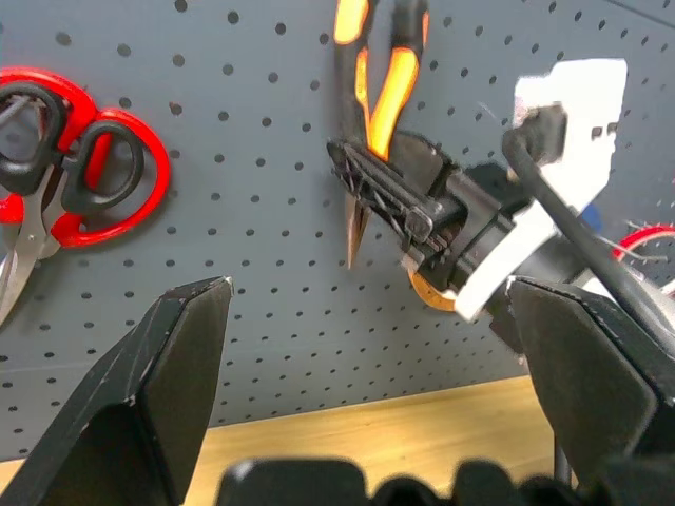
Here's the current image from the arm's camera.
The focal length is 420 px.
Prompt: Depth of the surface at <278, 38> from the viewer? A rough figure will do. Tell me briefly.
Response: About 8 in from the camera.

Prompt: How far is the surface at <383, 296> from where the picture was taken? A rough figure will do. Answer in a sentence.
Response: I'd say 14 in.

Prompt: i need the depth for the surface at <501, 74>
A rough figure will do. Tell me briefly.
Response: 11 in, roughly.

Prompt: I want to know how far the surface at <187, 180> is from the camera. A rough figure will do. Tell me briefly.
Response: About 9 in from the camera.

